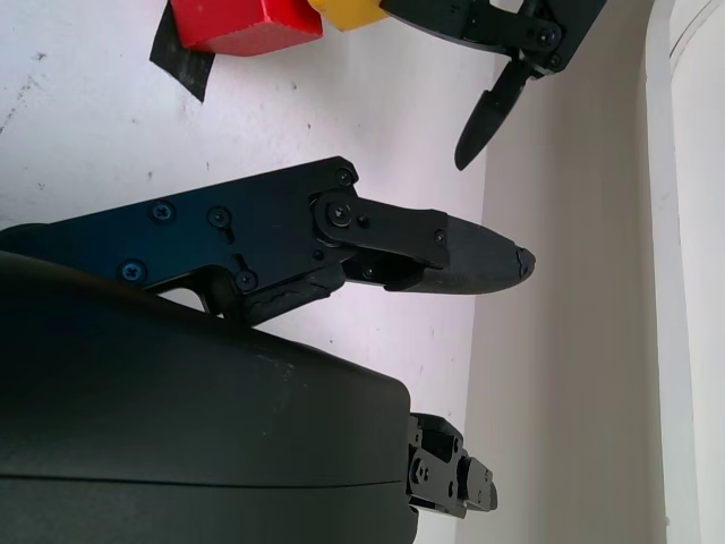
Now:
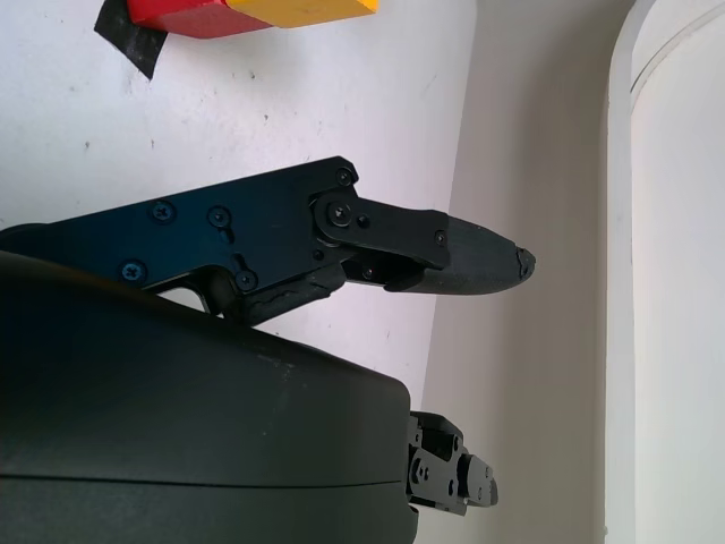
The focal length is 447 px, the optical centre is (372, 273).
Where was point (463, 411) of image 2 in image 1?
[511, 405]
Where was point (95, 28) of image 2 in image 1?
[150, 58]
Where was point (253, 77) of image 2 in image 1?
[295, 88]
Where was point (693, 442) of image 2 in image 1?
out of view
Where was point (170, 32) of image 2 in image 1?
[217, 53]
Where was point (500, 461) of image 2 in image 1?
[551, 454]
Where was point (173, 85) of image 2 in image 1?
[223, 105]
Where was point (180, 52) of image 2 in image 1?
[228, 72]
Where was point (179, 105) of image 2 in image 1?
[229, 125]
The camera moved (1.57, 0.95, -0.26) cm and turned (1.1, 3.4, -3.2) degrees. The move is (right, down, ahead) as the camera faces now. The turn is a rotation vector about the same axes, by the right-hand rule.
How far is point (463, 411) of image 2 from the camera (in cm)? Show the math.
Same point in image 1: (511, 405)
Lens distortion: small
Without the rotation = (511, 405) rotated by (-1.1, -3.4, 3.2) degrees = (475, 419)
Disparity in x = 475 - 463 = 12 px
Pixels from centre = 475 - 372 = 103 px
Depth = (focal length · move right - pixels from centre · move ahead) / disparity = (447 · 1.57 - 103 · (-0.26)) / 12 = (701.79 - (-26.78)) / 12 = 728.57 / 12 = 60.7 cm
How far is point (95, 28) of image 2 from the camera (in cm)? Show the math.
Same point in image 1: (150, 58)
Lens distortion: small
Without the rotation = (150, 58) rotated by (-1.1, -3.4, 3.2) degrees = (131, 49)
Disparity in x = 131 - 95 = 36 px
Pixels from centre = 131 - 372 = -241 px
Depth = (focal length · move right - pixels from centre · move ahead) / disparity = (447 · 1.57 - (-241) · (-0.26)) / 36 = (701.79 - 62.66) / 36 = 639.13 / 36 = 17.8 cm
